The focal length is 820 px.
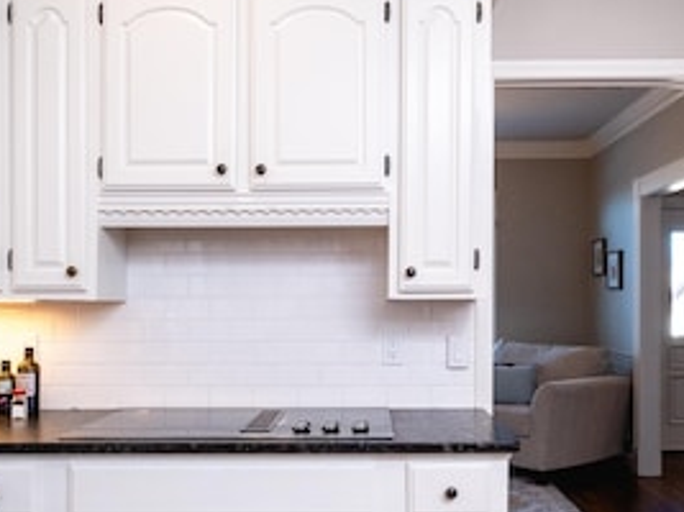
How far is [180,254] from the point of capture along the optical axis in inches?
107

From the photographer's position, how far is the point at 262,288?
2728 mm

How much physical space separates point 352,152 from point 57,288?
960 mm

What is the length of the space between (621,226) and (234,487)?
5055 mm

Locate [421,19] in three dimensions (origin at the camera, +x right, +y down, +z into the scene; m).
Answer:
(0.23, -0.70, 2.42)

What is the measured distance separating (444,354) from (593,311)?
16.3ft

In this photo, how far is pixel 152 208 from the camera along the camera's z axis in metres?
2.43

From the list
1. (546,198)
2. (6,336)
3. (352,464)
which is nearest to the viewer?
(352,464)

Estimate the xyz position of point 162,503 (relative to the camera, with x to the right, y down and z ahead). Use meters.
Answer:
(-0.47, 0.65, 2.14)

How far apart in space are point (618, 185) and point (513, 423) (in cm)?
226

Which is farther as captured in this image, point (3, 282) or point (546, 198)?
point (546, 198)

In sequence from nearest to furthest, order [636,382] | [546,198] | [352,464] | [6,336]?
1. [352,464]
2. [6,336]
3. [636,382]
4. [546,198]

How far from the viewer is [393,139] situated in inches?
95.2

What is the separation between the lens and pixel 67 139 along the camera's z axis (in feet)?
7.93

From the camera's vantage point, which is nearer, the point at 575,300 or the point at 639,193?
the point at 639,193

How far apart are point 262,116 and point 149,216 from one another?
1.47 ft

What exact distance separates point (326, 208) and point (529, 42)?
0.98 m

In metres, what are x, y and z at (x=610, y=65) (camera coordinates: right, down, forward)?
(0.91, -0.65, 2.80)

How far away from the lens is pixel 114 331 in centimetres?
270

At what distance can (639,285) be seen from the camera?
19.8 feet

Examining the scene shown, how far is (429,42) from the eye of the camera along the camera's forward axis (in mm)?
2415

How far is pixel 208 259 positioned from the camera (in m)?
2.73

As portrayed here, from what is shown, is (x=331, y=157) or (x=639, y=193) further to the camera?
(x=639, y=193)
